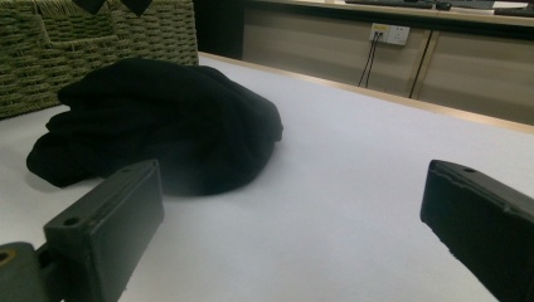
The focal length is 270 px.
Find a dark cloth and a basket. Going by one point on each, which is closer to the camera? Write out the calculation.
Dark cloth: at (165, 111), depth ≈ 22.8 cm
Basket: at (98, 40), depth ≈ 36.3 cm
Comparison: 22.8 < 36.3
Closer: dark cloth
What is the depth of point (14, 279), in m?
0.046
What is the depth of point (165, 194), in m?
0.217
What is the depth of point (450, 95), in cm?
130.6
